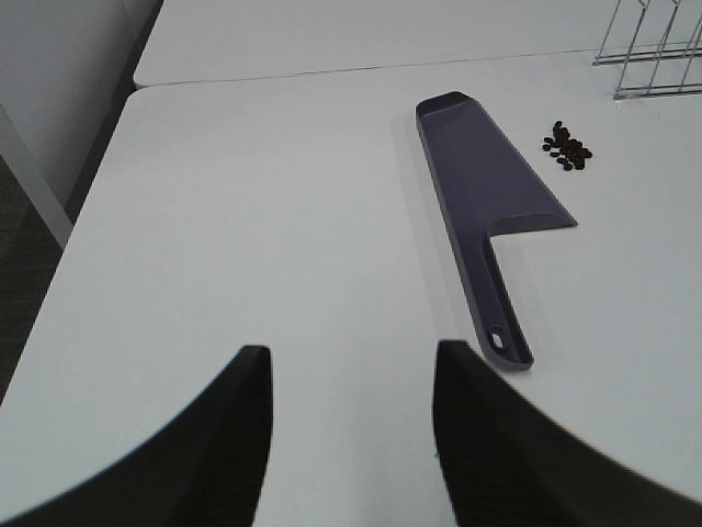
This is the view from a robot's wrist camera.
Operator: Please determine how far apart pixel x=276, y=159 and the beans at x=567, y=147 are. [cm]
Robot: 29.4
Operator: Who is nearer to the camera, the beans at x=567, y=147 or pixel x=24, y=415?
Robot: pixel x=24, y=415
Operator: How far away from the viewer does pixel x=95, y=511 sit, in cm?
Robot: 6.3
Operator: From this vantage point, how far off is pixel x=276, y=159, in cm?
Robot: 56.1
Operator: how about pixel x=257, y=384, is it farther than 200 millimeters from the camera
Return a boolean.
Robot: false
